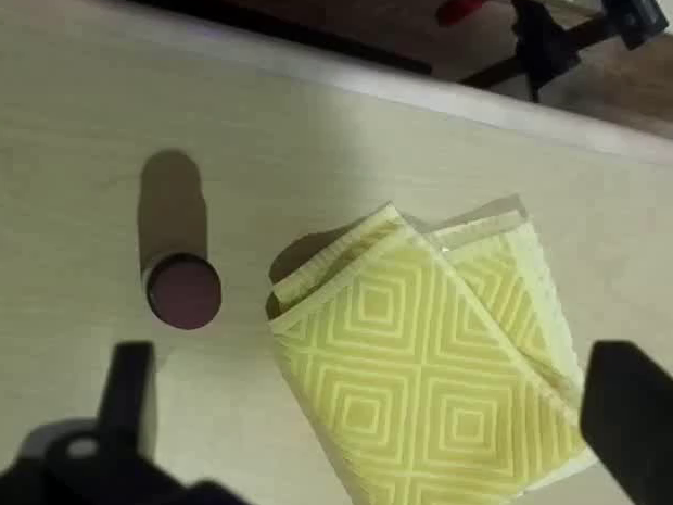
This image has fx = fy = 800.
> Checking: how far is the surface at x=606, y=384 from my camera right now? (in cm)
~15.9cm
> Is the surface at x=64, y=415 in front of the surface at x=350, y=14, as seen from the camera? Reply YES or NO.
YES
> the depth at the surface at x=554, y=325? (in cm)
~60.2cm
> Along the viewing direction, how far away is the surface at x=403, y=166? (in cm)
~59.3cm
